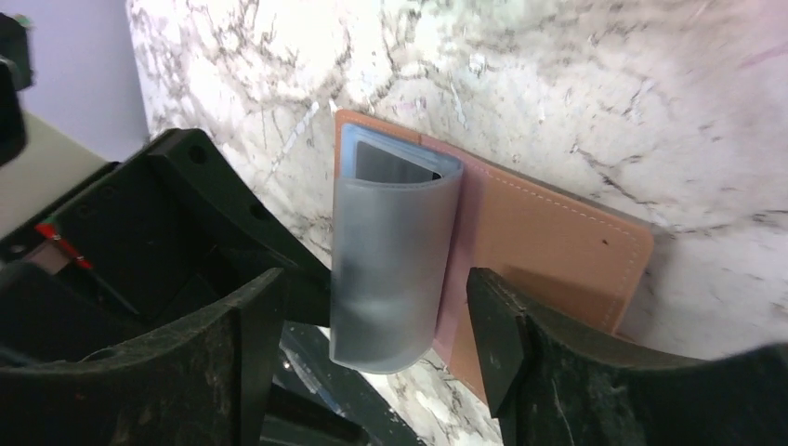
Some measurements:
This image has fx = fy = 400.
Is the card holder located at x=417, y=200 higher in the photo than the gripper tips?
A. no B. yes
B.
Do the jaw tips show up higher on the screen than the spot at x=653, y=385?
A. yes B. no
A.
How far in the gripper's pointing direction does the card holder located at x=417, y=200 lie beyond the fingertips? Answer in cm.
1.9 centimeters
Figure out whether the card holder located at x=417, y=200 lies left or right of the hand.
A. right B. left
A.
